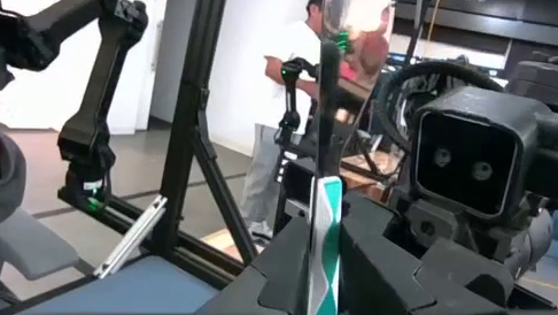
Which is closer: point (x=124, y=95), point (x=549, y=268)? Point (x=549, y=268)
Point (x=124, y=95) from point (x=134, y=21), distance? 11 ft
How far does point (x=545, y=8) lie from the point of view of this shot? 12 ft
